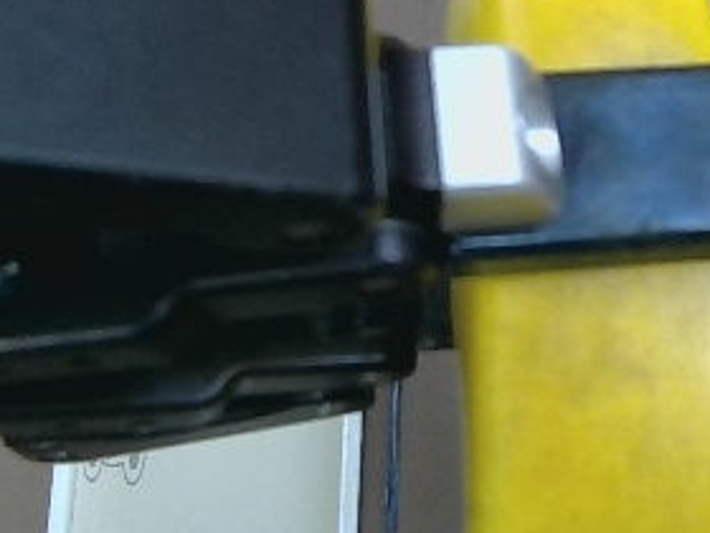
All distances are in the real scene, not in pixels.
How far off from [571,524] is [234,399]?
5.6cm

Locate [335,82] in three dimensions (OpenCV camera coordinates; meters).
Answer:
(-0.002, -0.015, 0.093)

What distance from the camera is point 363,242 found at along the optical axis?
0.105 m

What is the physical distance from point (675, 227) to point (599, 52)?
0.90 inches

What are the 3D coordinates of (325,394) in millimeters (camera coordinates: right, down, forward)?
(-4, 17, 159)

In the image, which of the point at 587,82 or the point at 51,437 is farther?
the point at 51,437

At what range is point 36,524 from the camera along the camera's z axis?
921mm

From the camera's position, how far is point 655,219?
0.367 feet

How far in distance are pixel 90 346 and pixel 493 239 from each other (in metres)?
0.040

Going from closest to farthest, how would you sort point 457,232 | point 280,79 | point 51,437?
point 280,79 < point 457,232 < point 51,437

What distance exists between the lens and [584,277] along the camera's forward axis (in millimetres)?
116

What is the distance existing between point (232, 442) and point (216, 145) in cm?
60.2

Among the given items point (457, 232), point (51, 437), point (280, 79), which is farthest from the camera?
point (51, 437)

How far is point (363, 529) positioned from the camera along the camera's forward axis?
0.562 metres

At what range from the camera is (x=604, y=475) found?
0.371 ft

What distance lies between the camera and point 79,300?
0.379 ft

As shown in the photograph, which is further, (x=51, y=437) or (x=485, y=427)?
(x=51, y=437)

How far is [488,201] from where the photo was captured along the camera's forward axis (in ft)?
0.350

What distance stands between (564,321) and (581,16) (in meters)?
0.034

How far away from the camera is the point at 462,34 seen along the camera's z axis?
0.132 metres

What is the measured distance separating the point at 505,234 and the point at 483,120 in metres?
0.013

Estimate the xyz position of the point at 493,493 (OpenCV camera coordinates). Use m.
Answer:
(0.013, 0.022, 0.115)
